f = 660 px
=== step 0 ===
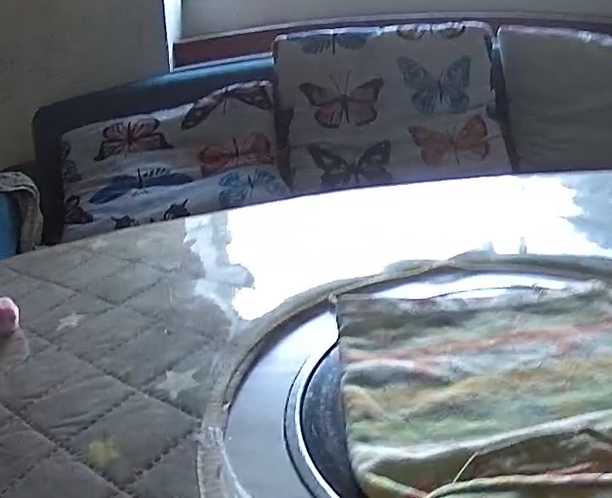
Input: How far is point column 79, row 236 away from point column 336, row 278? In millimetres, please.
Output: Around 1289 millimetres
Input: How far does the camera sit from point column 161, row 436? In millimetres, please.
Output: Around 292 millimetres
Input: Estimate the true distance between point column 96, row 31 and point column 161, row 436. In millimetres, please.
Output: Around 1888 millimetres
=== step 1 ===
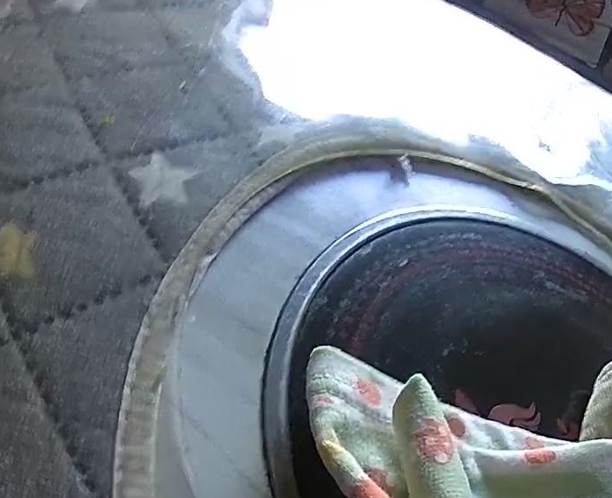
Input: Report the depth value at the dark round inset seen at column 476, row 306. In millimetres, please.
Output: Around 247 millimetres
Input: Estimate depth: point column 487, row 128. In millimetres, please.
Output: Around 343 millimetres
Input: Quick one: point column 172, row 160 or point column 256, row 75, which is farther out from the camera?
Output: Point column 256, row 75
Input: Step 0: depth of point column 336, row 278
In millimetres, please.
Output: Around 432 millimetres
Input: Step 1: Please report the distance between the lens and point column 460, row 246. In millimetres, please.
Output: Around 268 millimetres
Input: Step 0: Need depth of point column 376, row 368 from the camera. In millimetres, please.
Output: Around 317 millimetres
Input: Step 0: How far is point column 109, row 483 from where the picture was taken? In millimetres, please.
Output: Around 265 millimetres
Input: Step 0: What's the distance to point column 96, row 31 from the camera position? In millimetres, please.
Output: Around 1900 millimetres
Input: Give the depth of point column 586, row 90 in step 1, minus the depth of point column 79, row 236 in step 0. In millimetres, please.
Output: -1118 millimetres
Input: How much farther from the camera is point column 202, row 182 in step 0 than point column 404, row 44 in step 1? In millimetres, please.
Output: 1309 millimetres
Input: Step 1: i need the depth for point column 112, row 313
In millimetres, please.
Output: Around 188 millimetres
